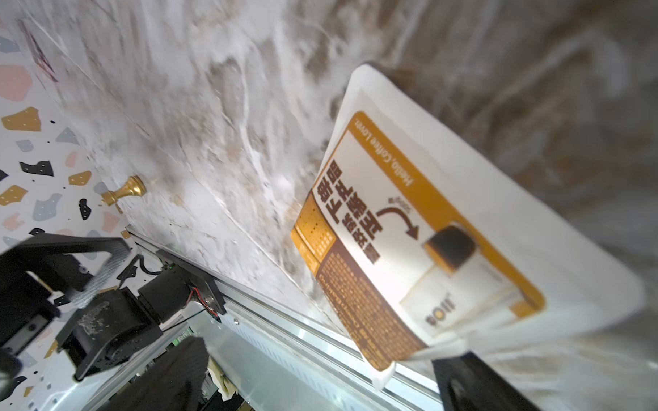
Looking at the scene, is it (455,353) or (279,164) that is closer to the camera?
(455,353)

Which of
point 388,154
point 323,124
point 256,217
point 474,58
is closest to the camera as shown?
point 474,58

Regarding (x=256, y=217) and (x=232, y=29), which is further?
(x=256, y=217)

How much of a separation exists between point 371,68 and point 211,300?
0.360 m

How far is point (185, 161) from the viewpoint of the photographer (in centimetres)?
21.8

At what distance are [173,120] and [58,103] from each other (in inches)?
16.12

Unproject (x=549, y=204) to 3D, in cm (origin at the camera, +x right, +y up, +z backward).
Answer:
(7.0, 0.0, -8.0)

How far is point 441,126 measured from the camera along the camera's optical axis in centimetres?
8.7

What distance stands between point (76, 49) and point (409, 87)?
0.358m

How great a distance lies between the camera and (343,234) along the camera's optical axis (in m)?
0.106

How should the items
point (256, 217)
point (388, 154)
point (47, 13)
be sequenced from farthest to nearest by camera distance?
point (47, 13) → point (256, 217) → point (388, 154)

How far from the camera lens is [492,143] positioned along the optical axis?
81mm

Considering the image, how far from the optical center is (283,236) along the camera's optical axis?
179 mm

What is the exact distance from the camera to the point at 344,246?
4.20 inches

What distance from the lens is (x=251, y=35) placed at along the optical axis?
116mm

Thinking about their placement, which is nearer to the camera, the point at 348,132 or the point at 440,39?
the point at 440,39

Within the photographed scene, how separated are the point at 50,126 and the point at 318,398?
0.683 m

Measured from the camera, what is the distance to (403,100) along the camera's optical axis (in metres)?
0.090

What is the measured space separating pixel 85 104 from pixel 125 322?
0.916 ft

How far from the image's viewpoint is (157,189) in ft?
0.989

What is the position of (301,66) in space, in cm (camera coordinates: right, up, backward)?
(-1.2, 5.7, -10.8)

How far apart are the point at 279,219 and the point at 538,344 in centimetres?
14.6

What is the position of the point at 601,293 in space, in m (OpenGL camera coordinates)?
(0.086, -0.026, -0.079)
